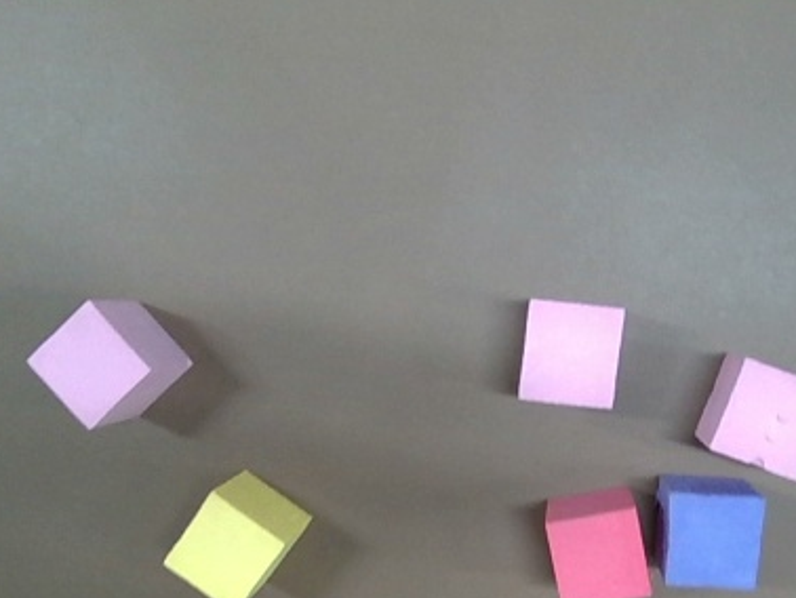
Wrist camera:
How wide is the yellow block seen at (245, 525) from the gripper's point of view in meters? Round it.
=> About 0.06 m.
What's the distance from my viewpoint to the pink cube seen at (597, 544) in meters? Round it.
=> About 0.52 m.
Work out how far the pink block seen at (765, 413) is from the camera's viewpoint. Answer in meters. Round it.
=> About 0.50 m.
